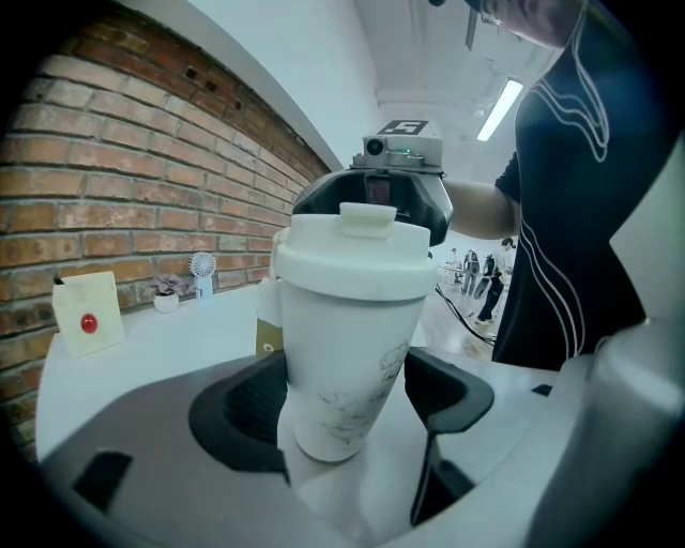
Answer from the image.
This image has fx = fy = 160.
Operator: The spot at pixel [430, 163] — depth? Answer in a sentence.
Robot: That's 0.142 meters.
Operator: For the spot at pixel [337, 156] and the spot at pixel [305, 404], whose distance to the camera is larger? Answer in a sentence.
Robot: The spot at pixel [337, 156] is the farther one.
Operator: Camera-wise, the spot at pixel [267, 210] or the spot at pixel [398, 362], which is closer? Answer in a sentence.
Robot: The spot at pixel [398, 362] is nearer.
Operator: The spot at pixel [267, 210] from the spot at pixel [212, 289], distance? Tell me briefly.
Robot: Looks like 0.349 meters.
Operator: From where the camera stands, is the spot at pixel [212, 289] or the spot at pixel [332, 404] closer? Tell me briefly.
Robot: The spot at pixel [332, 404], I think.
Operator: From the spot at pixel [430, 163], how far is the spot at pixel [305, 404]? Answer in a sentence.
Robot: My estimate is 0.235 meters.
Operator: Report the point-to-point distance between the spot at pixel [398, 362] and the spot at pixel [337, 156]. Tell me briefly.
Robot: Looks like 0.942 meters.
